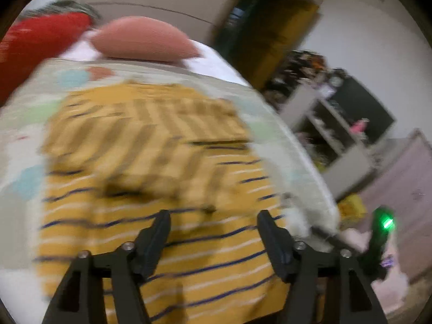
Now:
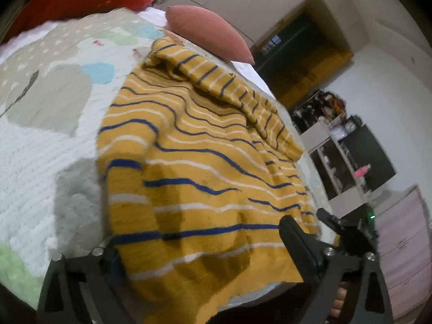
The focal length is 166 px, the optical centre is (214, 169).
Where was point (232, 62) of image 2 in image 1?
[183, 60]
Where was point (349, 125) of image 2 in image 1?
[333, 79]
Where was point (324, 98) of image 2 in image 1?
[300, 58]
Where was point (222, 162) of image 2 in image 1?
hidden
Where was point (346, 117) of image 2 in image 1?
[328, 73]
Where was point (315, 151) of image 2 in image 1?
[304, 116]
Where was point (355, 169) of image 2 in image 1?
[351, 125]
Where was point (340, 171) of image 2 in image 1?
[337, 130]
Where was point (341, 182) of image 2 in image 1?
[340, 142]
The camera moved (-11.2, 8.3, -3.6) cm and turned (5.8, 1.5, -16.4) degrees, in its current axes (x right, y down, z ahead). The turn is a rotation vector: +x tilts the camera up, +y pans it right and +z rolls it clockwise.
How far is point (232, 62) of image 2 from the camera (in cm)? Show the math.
Same point in image 1: (183, 60)
Lens distortion: too large to triangulate
Depth by eye: about 71.9 cm
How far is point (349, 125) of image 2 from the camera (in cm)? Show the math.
Same point in image 1: (333, 79)
Lens distortion: too large to triangulate
Depth by eye: about 157.8 cm
